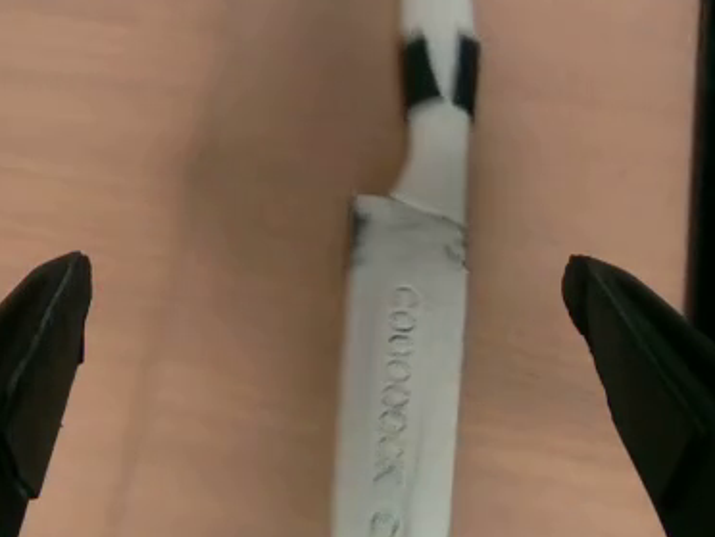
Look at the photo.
> What is the depth value of the knife located at column 402, row 385? Tell me briefly.
9.7 inches, roughly.
